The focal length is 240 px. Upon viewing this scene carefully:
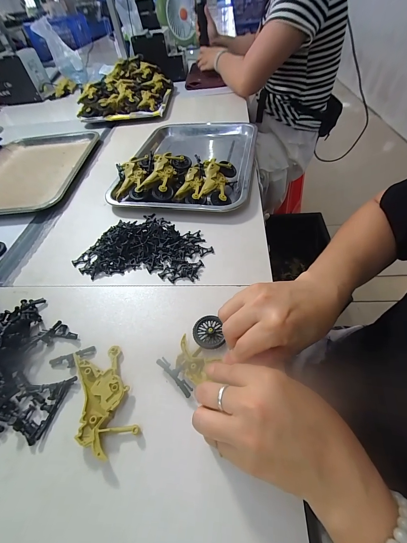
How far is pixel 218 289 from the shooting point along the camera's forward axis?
311 mm

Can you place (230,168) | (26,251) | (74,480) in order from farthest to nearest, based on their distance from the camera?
(230,168) → (26,251) → (74,480)

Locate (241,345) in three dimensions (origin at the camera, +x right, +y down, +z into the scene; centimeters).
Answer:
(3.3, 6.4, 20.4)

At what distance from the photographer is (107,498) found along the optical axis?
188mm

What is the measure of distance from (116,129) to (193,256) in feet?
1.894

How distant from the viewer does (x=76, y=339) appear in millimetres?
280

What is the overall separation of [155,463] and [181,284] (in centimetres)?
18.8

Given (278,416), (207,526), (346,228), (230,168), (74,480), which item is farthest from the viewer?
(230,168)

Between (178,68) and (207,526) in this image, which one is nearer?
(207,526)

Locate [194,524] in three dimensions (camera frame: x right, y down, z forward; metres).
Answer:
(-0.006, 0.187, 0.174)

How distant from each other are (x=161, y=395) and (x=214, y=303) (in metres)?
0.120

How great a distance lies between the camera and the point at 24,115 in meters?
1.003

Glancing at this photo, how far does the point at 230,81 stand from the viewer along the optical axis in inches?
32.09

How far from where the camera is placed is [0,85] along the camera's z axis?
0.952 m

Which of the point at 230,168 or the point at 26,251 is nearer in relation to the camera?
the point at 26,251

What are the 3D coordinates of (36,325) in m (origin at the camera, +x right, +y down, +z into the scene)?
(-0.209, 0.068, 0.294)

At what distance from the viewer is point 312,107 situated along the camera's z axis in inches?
33.75

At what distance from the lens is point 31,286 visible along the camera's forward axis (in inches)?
13.43

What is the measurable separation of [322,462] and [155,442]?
5.37 inches

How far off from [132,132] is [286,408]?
2.642 ft

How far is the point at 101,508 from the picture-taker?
185 millimetres

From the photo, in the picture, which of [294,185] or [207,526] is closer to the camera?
[207,526]

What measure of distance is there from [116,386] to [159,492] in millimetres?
93
